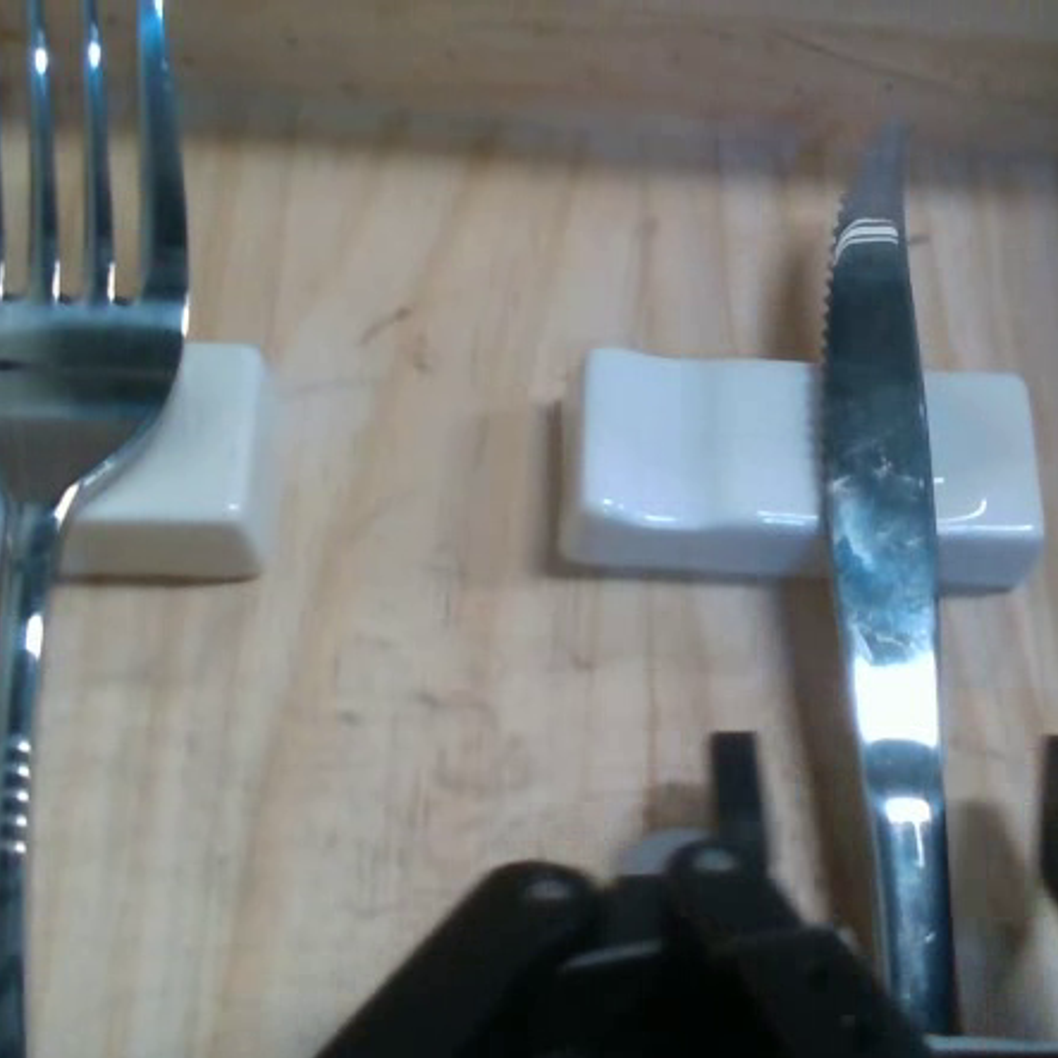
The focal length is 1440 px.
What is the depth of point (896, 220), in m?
0.250
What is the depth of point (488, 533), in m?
0.229
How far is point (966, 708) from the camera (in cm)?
22.4
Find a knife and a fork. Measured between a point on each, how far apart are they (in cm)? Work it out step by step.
Knife: at (882, 552), depth ≈ 21.5 cm
Fork: at (25, 478), depth ≈ 20.1 cm
Difference in the image plane ≈ 12.1 cm
Depth difference = 21.5 − 20.1 = 1.4 cm
Distance = √(difference in the image plane² + depth difference²) = √(12.1² + 1.4²) = 12.2 cm
